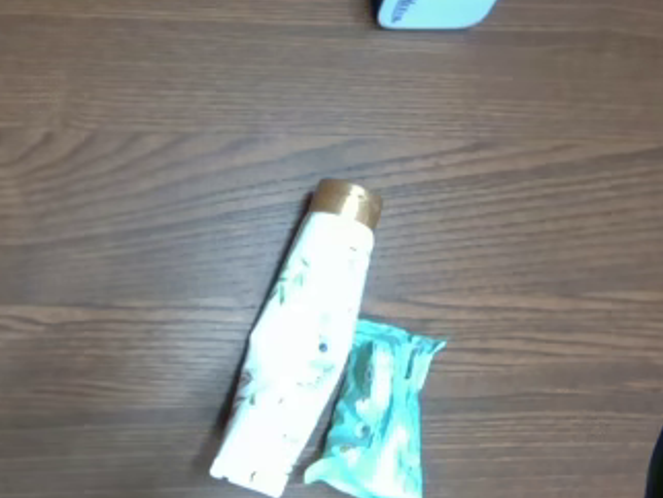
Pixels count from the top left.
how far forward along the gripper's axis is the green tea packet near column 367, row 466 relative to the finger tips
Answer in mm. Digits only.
242

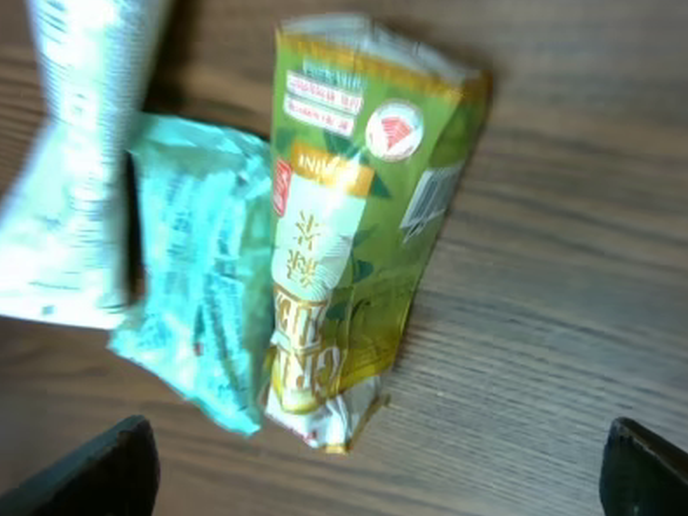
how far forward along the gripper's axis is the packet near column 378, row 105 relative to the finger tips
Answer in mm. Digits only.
75

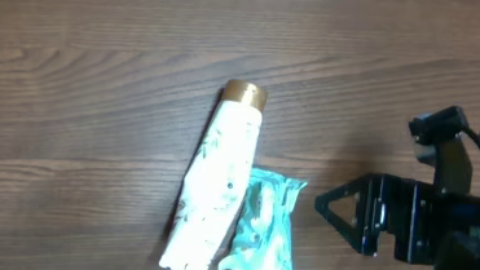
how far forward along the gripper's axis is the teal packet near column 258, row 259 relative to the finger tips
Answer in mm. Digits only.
245

